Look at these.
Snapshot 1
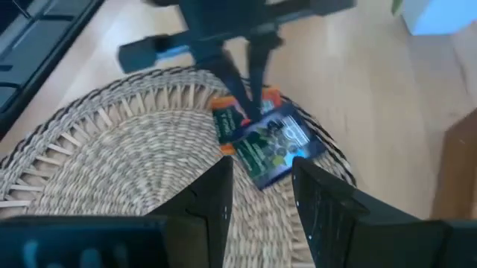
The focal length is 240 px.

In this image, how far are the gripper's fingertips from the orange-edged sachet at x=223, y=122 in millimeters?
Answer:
Approx. 147 millimetres.
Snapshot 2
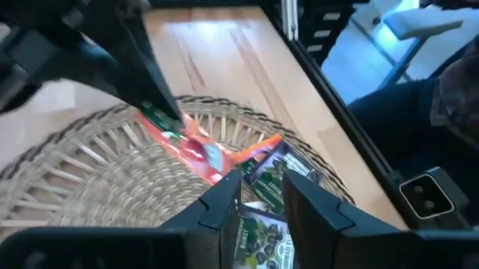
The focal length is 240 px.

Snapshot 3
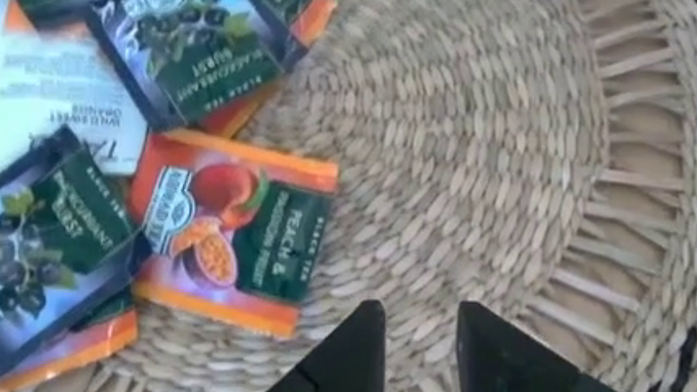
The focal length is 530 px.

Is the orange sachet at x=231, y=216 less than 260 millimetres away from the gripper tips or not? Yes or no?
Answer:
Yes.
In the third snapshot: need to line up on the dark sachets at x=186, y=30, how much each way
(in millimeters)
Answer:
85 millimetres left, 63 millimetres up.
